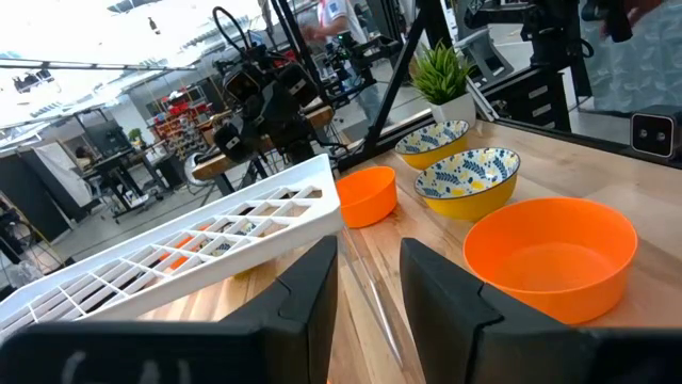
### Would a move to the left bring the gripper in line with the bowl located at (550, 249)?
No.

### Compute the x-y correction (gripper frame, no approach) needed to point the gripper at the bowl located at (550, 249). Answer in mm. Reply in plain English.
The alignment correction needed for the bowl located at (550, 249) in the tool frame is 180 millimetres to the right and 99 millimetres down.

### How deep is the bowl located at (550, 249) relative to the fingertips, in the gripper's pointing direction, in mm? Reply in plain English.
Along where the gripper points, the separation between its tips and the bowl located at (550, 249) is 185 millimetres.

